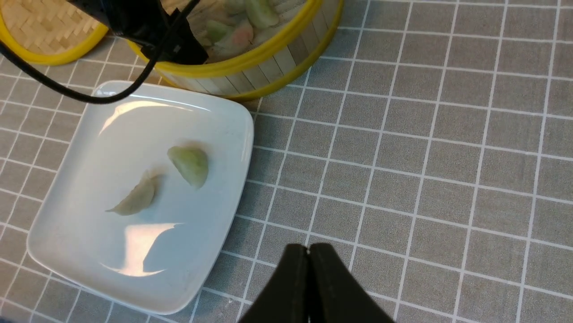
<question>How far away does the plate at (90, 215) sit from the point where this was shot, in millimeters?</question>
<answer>Around 474 millimeters</answer>
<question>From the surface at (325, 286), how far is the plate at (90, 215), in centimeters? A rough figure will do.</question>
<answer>Around 46 centimeters</answer>
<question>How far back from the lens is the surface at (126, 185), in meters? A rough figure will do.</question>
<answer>Around 0.47 meters</answer>
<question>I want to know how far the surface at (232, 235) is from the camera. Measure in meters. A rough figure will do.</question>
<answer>Around 0.42 meters</answer>
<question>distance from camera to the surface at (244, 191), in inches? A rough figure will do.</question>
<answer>Around 17 inches</answer>
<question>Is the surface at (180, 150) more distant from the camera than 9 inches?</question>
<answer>Yes</answer>
